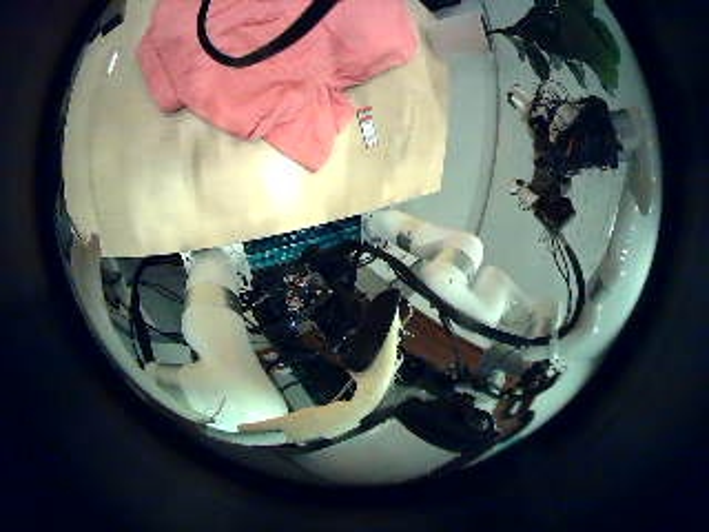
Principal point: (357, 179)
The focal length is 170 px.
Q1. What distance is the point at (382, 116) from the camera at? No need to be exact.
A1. Its depth is about 40 centimeters.

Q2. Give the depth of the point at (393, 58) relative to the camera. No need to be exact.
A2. Maybe 38 centimeters.

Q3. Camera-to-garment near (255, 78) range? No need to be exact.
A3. It's roughly 20 centimeters from the lens.

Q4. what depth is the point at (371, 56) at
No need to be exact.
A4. Somewhere near 32 centimeters.

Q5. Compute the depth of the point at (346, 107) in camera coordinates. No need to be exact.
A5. Estimated at 31 centimeters.

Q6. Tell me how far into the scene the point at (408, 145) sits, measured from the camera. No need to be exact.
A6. It's roughly 49 centimeters from the lens.

